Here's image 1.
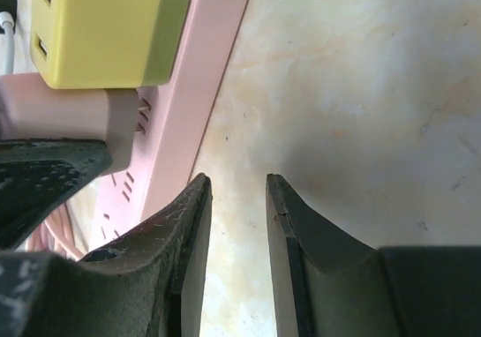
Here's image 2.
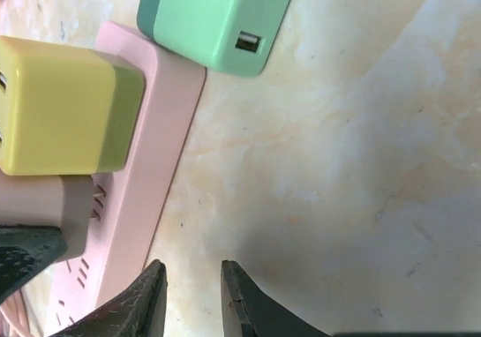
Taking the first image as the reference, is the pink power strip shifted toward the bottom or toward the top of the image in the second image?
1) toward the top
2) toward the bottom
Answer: 2
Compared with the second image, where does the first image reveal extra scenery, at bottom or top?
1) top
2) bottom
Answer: 2
